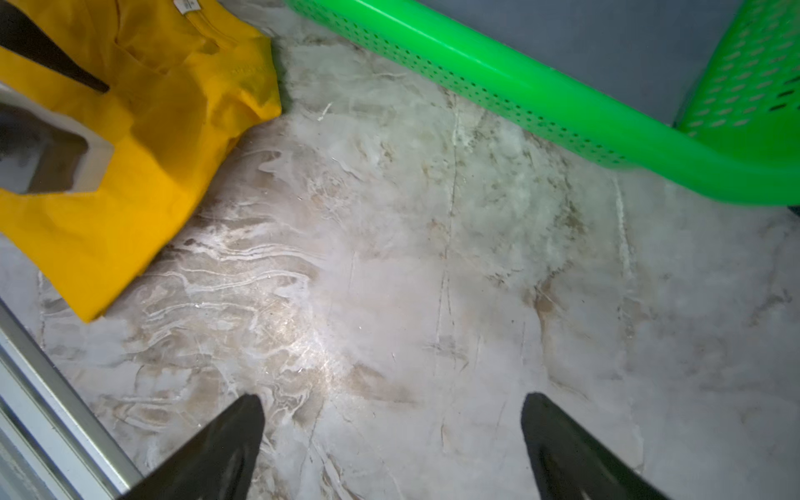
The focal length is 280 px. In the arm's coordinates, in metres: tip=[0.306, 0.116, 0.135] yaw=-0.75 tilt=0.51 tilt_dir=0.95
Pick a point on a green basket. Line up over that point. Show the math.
Green basket: pixel (721, 171)
Where the gripper would land: (407, 327)
Error right in the image ≈ 0.127 m
Error up in the image ≈ 0.080 m
Image right, in the arm's axes = (cos(yaw), sin(yaw)) = (cos(-0.75), sin(-0.75)) = (0.732, -0.682)
Image up, in the arm's axes = (-sin(yaw), cos(yaw)) = (0.682, 0.732)
Move = error right · image right + error up · image up = 0.127 · (0.732, -0.682) + 0.080 · (0.682, 0.732) = (0.148, -0.028) m
Target = tip + move = (0.306, 0.116) + (0.148, -0.028) = (0.454, 0.088) m
Distance to move = √(0.148² + (-0.028)²) = 0.151 m
Lined up to begin with (within 0.02 m)? 0.151 ≥ 0.02, so no
